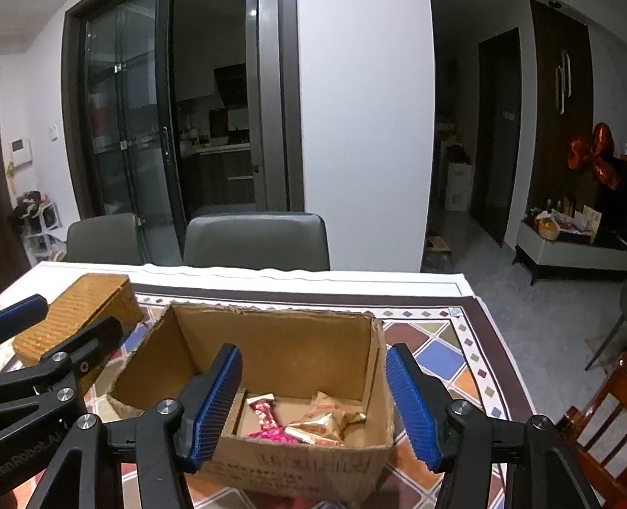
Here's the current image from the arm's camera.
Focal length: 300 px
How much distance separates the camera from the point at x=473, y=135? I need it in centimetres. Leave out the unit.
293.0
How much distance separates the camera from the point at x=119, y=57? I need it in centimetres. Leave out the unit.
117.6
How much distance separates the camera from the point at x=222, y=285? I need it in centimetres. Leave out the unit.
62.9
